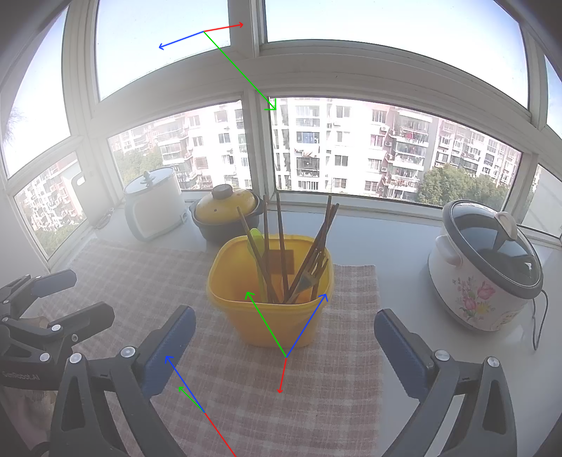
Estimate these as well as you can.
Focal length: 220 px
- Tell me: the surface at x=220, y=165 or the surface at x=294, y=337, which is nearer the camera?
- the surface at x=294, y=337
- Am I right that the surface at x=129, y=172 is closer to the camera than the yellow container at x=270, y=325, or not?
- no
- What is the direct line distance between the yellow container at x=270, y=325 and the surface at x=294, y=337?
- 55 mm
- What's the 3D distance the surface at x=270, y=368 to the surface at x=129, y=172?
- 883 mm
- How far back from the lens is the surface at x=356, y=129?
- 474 mm
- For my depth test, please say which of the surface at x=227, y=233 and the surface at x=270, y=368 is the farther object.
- the surface at x=227, y=233
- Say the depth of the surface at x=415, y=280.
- 389 mm
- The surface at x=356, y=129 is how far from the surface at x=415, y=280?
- 390 mm
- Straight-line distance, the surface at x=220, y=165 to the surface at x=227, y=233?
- 281 mm
